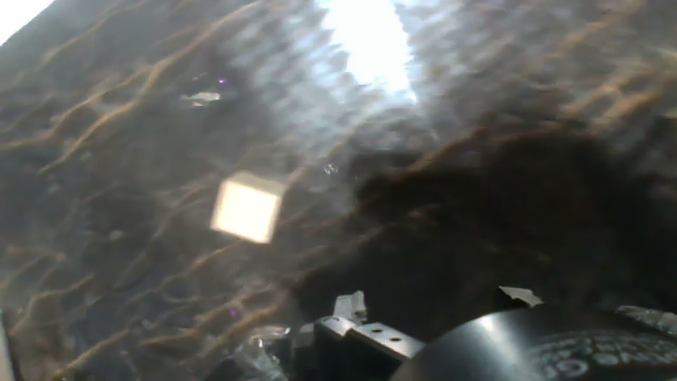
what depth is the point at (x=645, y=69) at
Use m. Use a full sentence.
The camera's distance to the point at (x=645, y=69) comes out to 0.266m.
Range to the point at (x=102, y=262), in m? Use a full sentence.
From the lens, the point at (x=102, y=262) is about 0.301m away.
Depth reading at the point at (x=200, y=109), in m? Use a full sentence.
Along the camera's viewing axis, the point at (x=200, y=109) is 0.281m out.
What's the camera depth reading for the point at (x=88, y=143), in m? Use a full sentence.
The scene depth at the point at (x=88, y=143) is 0.288m.
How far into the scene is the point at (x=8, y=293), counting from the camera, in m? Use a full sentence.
The distance between the lens and the point at (x=8, y=293) is 0.307m.
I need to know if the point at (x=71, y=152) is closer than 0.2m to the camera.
No.
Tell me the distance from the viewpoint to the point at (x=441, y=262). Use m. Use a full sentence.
By my estimate, the point at (x=441, y=262) is 0.292m from the camera.
